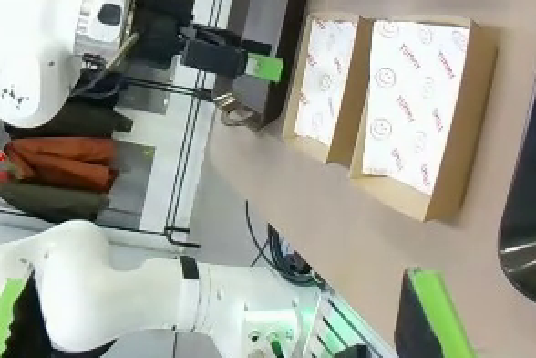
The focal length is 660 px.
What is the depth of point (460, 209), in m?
0.449
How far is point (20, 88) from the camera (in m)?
0.703
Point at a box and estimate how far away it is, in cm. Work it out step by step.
Pixel: (420, 61)
Edge pixels: (406, 214), (438, 17)
Apparent span = sqrt((438 - 406)^2 + (214 - 17)^2) = 200 px
Physical span: about 15.5 cm
Depth = focal length * physical span / apparent span = 660 * 15.5 / 200 = 51.1 cm
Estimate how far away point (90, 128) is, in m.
4.142
